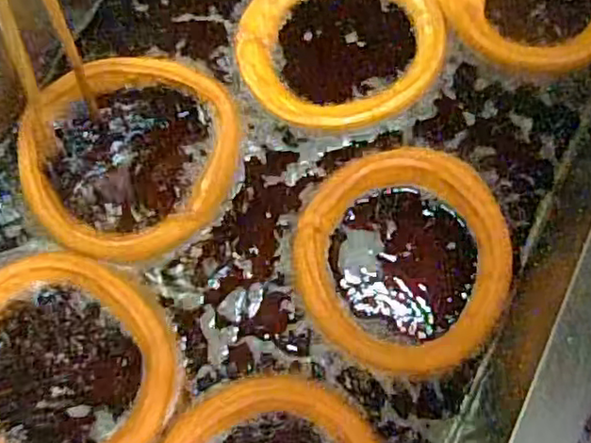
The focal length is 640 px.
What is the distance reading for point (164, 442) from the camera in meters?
0.524

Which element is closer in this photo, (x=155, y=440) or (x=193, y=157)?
(x=155, y=440)

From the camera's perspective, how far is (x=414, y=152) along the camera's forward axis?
1.900ft

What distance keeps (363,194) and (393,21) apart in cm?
18.6

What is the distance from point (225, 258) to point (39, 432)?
7.93 inches

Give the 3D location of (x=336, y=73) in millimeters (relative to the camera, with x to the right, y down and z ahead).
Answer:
(40, -142, 614)

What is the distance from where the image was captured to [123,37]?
2.032 feet

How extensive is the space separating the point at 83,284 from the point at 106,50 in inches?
8.74

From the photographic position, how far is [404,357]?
0.541 meters

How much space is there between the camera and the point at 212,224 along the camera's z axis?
0.574 meters

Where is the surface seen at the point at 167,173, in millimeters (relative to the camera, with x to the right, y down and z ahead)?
(-115, -43, 585)

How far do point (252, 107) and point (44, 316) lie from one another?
0.838ft

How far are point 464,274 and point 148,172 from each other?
0.295 m

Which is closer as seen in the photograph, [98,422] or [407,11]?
[98,422]

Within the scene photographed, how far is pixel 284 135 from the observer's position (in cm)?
59.3

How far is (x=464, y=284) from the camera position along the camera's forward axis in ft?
1.829

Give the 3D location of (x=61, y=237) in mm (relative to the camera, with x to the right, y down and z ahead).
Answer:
(-201, 13, 565)

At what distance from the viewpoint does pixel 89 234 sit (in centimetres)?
56.6

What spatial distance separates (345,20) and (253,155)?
0.551 ft

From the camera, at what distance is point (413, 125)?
1.950 ft

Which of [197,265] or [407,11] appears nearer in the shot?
[197,265]
